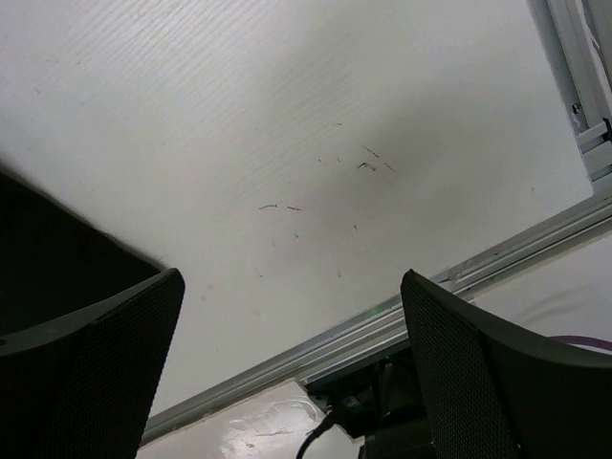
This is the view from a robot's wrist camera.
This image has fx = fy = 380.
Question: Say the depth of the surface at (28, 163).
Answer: 30 centimetres

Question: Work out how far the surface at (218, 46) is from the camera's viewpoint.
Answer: 26 centimetres

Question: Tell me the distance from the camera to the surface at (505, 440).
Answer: 7 centimetres

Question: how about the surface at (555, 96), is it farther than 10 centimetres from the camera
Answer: yes

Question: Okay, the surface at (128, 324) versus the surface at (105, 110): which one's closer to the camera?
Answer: the surface at (128, 324)

